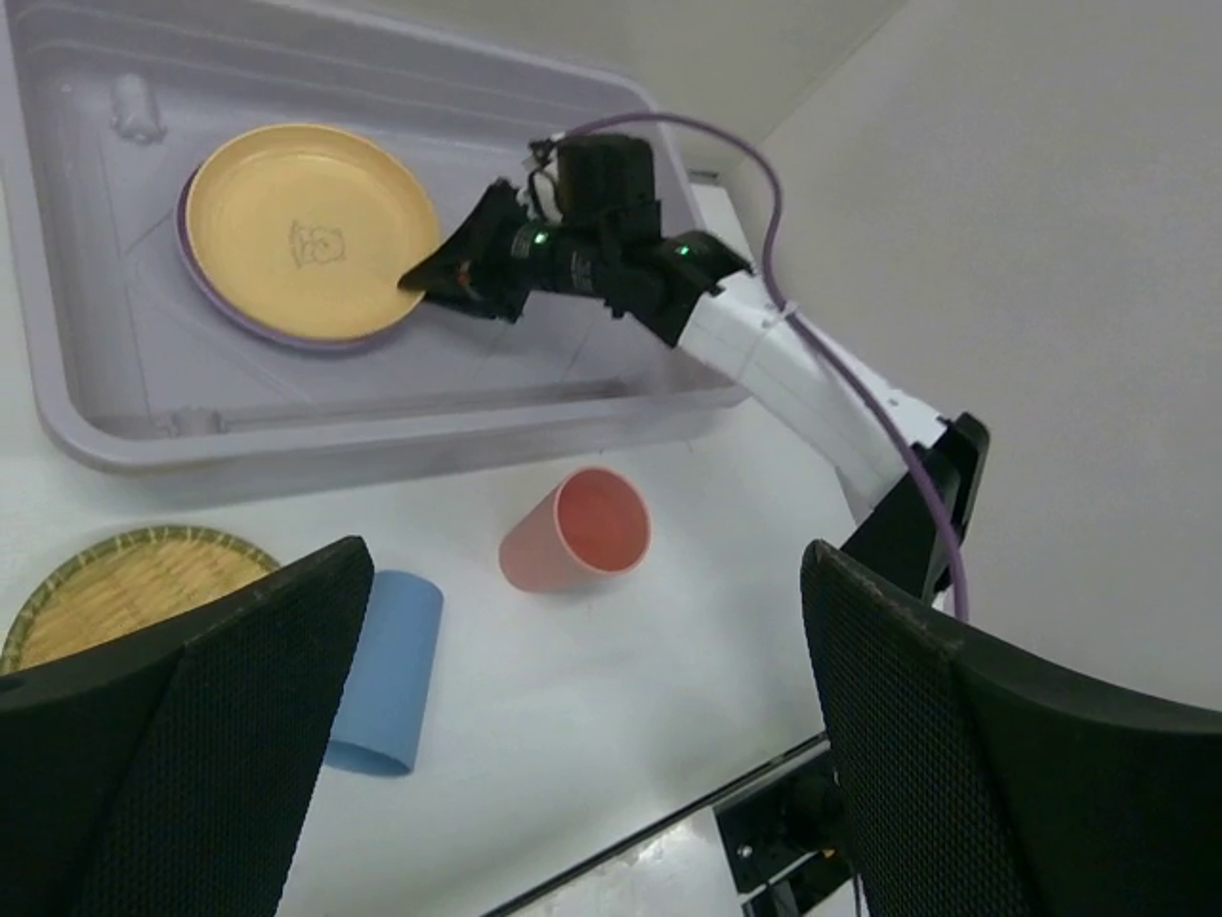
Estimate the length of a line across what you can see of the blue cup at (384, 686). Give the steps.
Physical span: about 14.6 cm
Endpoints: (368, 772), (407, 573)
Span in pixels = sqrt((407 - 368)^2 + (772 - 573)^2) = 203 px
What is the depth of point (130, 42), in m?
0.584
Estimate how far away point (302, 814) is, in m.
0.118
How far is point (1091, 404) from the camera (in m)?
0.748
